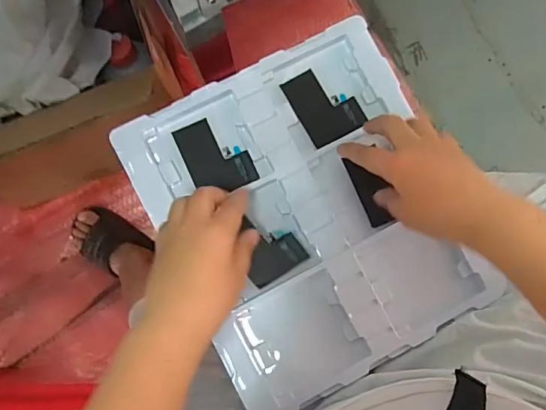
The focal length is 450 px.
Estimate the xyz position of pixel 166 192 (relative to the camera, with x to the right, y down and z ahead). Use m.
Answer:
(-0.101, -0.011, 0.446)

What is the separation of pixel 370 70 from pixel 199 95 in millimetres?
172

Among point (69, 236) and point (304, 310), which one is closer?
point (304, 310)

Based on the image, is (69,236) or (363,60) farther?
(69,236)

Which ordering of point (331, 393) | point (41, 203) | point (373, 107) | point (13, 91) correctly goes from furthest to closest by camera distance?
point (41, 203)
point (13, 91)
point (373, 107)
point (331, 393)

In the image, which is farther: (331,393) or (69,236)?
(69,236)

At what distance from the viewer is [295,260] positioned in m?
0.426

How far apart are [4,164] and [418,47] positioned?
33.50 inches

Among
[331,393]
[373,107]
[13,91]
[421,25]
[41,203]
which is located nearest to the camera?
[331,393]

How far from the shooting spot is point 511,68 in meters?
1.004

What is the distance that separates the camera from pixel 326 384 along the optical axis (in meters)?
0.418

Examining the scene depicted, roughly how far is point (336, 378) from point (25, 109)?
57.9cm

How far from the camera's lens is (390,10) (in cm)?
104.4

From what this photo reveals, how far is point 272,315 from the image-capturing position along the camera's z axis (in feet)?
1.419

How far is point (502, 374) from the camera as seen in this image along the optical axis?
14.48 inches

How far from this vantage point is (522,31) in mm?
1004

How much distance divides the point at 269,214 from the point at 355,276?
0.338ft

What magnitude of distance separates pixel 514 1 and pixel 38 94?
99.6 cm

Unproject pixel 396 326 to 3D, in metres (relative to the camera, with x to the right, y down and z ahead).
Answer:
(0.120, 0.118, 0.427)

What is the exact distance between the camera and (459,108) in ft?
3.313

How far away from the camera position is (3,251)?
955mm

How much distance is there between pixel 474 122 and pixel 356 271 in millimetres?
724

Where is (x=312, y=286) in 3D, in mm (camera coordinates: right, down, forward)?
(39, 79, 434)
